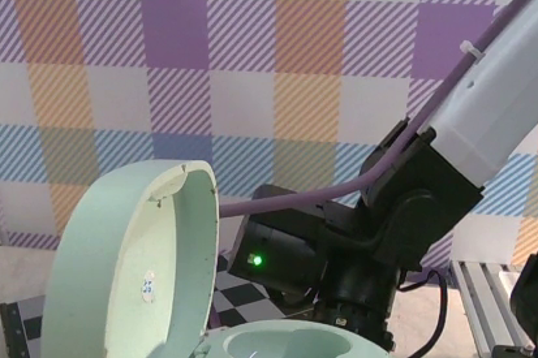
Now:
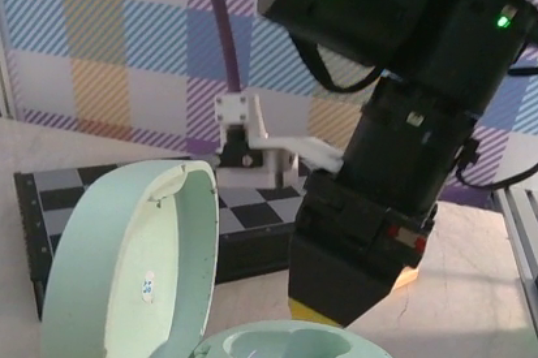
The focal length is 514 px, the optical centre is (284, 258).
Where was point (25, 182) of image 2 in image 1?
[10, 312]
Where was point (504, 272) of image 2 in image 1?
[463, 349]
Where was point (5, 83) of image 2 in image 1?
out of view
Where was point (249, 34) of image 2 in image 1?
[209, 150]
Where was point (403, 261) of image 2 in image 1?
moved
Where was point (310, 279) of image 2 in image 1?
out of view
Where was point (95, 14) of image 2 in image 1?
[70, 145]
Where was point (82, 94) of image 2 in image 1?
[62, 214]
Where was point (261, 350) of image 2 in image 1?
moved
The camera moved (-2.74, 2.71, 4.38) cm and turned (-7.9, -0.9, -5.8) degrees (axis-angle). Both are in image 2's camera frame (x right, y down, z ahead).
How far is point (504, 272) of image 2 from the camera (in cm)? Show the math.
Match in image 1: (463, 349)
Lens distortion: small
Corrected for the turn = (463, 349) rotated by (7.9, 0.9, 5.8) degrees = (462, 295)
Shift in x = 462 − 504 = -42 px
Pixels from centre = 462 − 284 = 178 px
Depth = (focal length × move right − pixels from centre × move ahead) ÷ shift = (514 × (-2.74) − 178 × 4.38) ÷ (-42) = (-1408.36 − 779.64) ÷ (-42) = -2188 ÷ (-42) = 52.1 cm
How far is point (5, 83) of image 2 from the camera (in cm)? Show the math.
Match in image 1: out of view, so can't triangulate
Depth ≈ 74.8 cm
